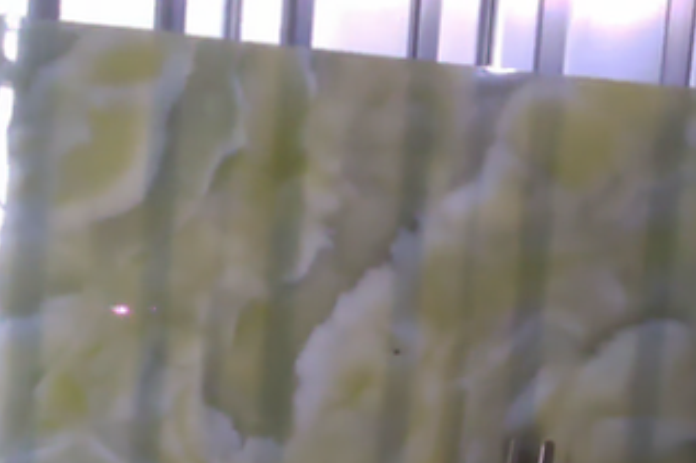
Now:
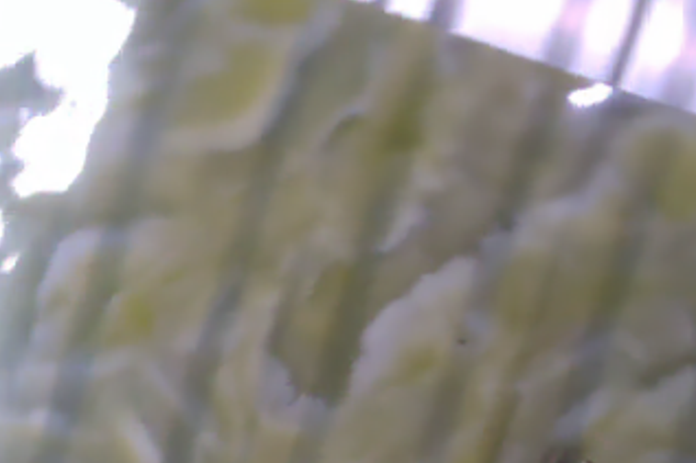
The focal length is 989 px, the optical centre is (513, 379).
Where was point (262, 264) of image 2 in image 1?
[179, 317]
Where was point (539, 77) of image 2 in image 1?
[408, 74]
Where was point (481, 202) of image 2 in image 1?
[382, 210]
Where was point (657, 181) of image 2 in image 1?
[551, 151]
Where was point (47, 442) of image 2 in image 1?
out of view
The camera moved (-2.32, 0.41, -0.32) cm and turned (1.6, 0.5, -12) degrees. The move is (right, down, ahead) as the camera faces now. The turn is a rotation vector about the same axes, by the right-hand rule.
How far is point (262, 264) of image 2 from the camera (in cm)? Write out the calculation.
In image 1: (179, 317)
Lens distortion: small
Corrected for the turn = (179, 317) rotated by (-1.6, -0.5, 12) degrees = (188, 275)
Parallax in x = 188 − 262 = -74 px
Pixels from centre = 188 − 513 = -325 px
Depth = (focal length × move right − pixels from centre × move ahead) ÷ parallax = (989 × (-2.32) − (-325) × (-0.32)) ÷ (-74) = (-2294.48 − 104) ÷ (-74) = -2398.48 ÷ (-74) = 32.4 cm
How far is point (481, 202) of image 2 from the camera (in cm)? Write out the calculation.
In image 1: (382, 210)
Lens distortion: small
Corrected for the turn = (382, 210) rotated by (-1.6, -0.5, 12) degrees = (409, 214)
Parallax in x = 409 − 481 = -72 px
Pixels from centre = 409 − 513 = -104 px
Depth = (focal length × move right − pixels from centre × move ahead) ÷ parallax = (989 × (-2.32) − (-104) × (-0.32)) ÷ (-72) = (-2294.48 − 33.28) ÷ (-72) = -2327.76 ÷ (-72) = 32.3 cm
